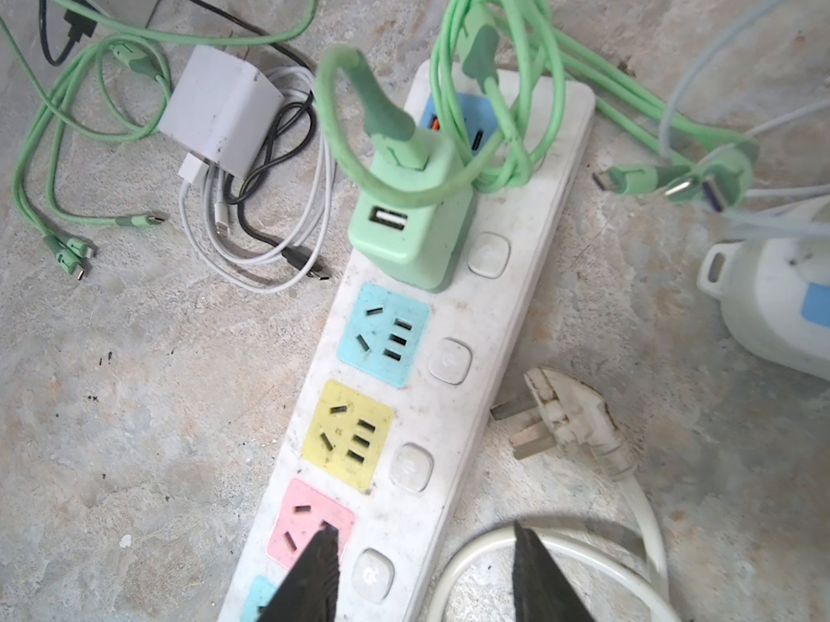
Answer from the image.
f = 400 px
Query: To move the view from the strip located at (516, 287) over to the white charger located at (220, 108), should the frame pan right or left?
A. right
B. left
Result: B
Query: Which image half, right or left, should the arm drop a lid in so it is on the other side from the white charger located at (220, 108)?
A. right
B. left
Result: A
